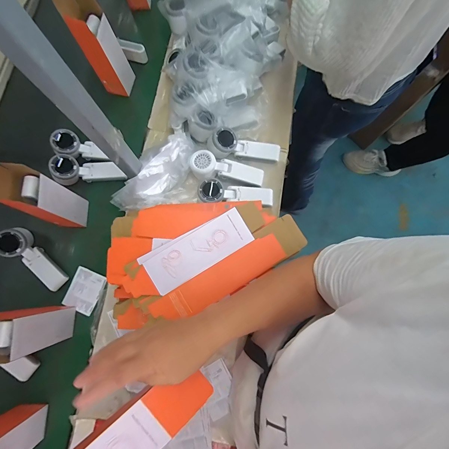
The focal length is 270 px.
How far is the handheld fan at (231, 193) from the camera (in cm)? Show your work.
Edges: (198, 189), (272, 195)
True size: about 16.5 cm
Size in pixels = sqrt((272 - 198)^2 + (195 - 189)^2) = 74 px
Distance from the camera = focal length * true size / size in pixels = 270 * 16.5 / 74 = 60.2 cm
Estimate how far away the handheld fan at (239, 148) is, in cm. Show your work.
Edges: (206, 142), (280, 147)
True size: about 16.8 cm
Size in pixels = sqrt((280 - 206)^2 + (147 - 142)^2) = 74 px
Distance from the camera = focal length * true size / size in pixels = 270 * 16.8 / 74 = 61.3 cm
